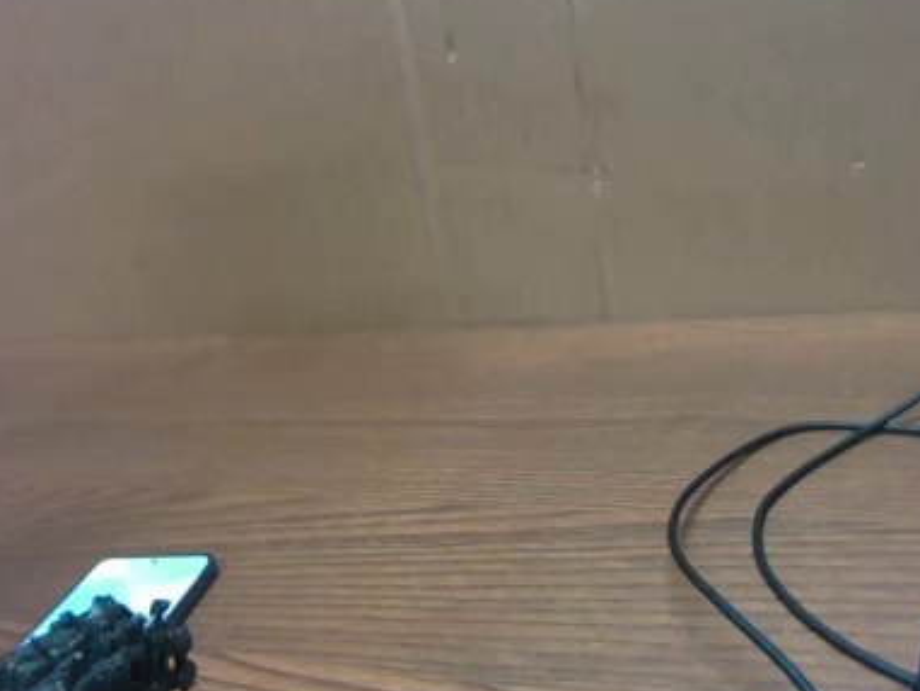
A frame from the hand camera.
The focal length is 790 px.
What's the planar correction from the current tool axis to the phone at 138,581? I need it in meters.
Left by 0.222 meters / down by 0.211 meters
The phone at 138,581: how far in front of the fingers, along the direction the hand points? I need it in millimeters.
258 millimeters
